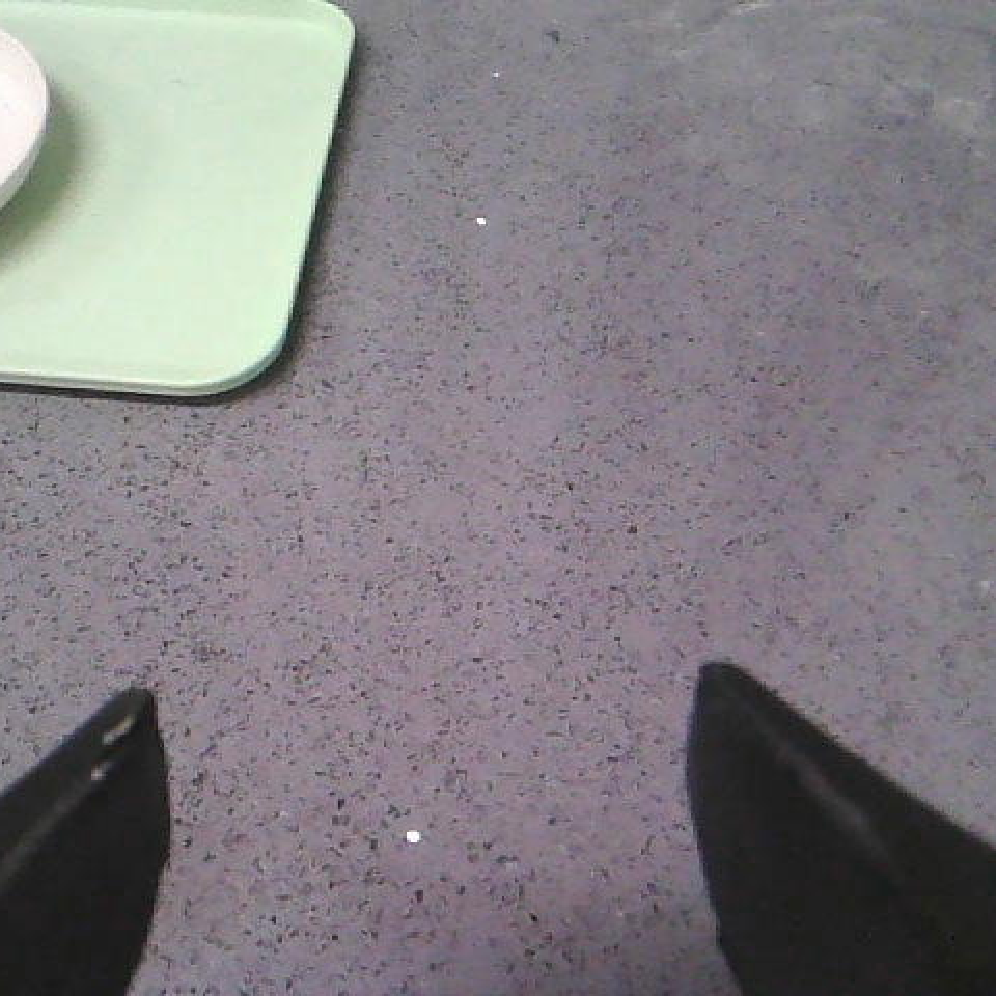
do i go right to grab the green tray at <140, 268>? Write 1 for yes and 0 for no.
0
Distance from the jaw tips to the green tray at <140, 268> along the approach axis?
0.324 metres forward.
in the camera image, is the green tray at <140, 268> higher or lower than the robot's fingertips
Higher.
